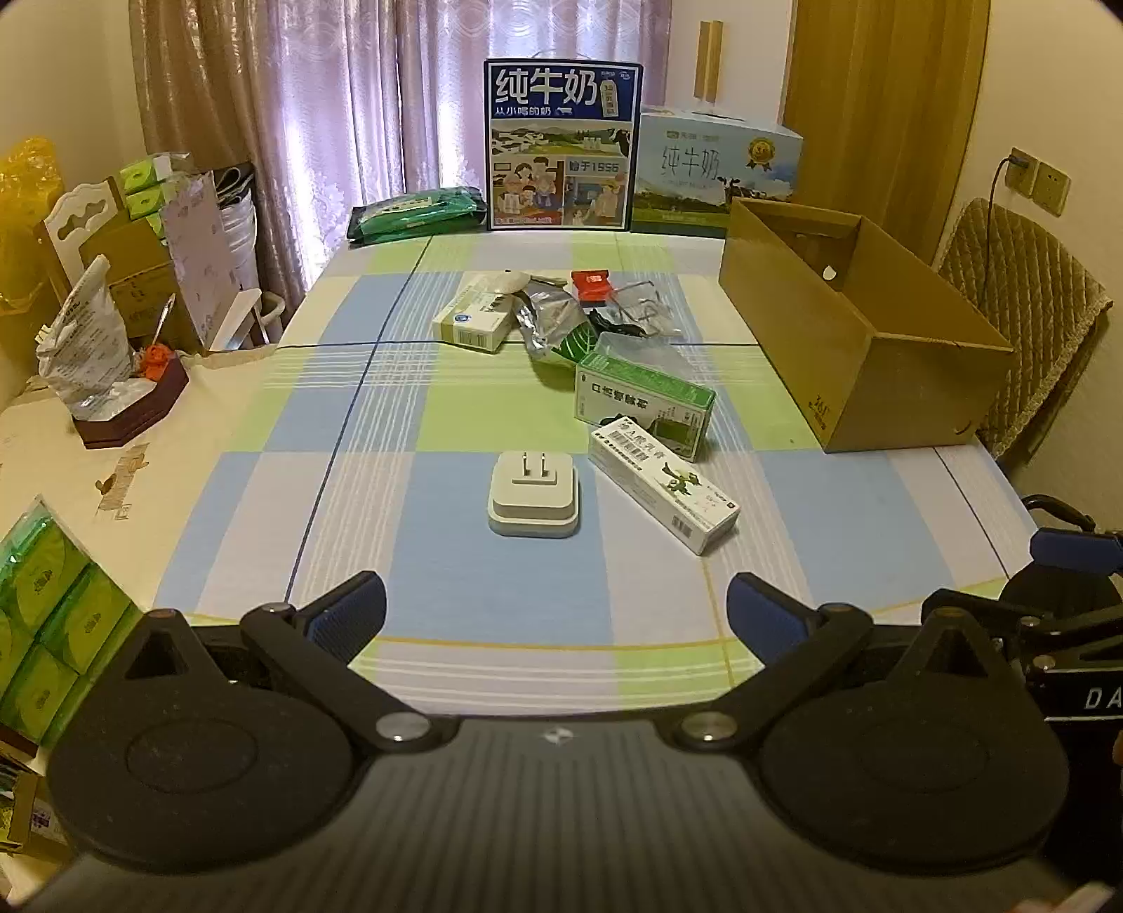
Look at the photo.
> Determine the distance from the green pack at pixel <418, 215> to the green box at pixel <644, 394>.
approx. 20.9 inches
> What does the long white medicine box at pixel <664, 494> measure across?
approx. 1.8 inches
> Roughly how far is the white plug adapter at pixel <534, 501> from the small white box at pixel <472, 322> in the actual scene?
approx. 10.0 inches
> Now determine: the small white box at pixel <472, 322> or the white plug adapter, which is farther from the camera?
the small white box
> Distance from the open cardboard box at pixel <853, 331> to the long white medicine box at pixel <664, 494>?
approx. 8.3 inches
